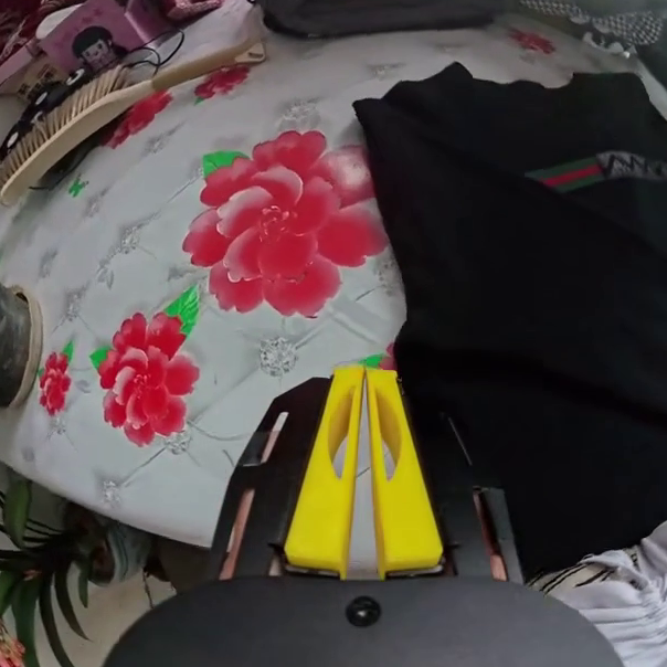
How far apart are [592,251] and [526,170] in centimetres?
10.7

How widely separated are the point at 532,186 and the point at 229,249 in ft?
1.021

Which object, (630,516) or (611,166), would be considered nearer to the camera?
(630,516)

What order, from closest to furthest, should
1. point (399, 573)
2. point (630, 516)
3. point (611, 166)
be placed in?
point (399, 573)
point (630, 516)
point (611, 166)

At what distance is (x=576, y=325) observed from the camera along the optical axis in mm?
221

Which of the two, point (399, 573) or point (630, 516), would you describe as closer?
point (399, 573)

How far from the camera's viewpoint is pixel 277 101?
340 millimetres

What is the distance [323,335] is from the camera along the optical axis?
0.891 feet

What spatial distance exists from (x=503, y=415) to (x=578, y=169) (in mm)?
289

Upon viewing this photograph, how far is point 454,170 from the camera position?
26.5 cm

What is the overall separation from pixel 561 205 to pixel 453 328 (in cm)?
18.3

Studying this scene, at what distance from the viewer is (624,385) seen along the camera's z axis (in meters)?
0.200

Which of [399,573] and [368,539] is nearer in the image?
[399,573]

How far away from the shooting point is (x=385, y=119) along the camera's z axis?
0.887 ft

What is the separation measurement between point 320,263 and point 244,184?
5.30 inches

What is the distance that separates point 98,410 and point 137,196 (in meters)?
0.268

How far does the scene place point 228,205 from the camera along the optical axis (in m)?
0.315

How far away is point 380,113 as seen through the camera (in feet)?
0.897

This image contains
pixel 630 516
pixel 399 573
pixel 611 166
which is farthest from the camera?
pixel 611 166

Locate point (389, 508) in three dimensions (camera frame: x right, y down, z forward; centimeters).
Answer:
(1.3, 4.2, 6.6)

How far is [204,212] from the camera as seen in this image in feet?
1.047

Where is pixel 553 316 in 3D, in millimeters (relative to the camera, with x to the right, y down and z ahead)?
(188, -20, 225)

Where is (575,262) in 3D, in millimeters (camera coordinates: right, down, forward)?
(223, -74, 231)
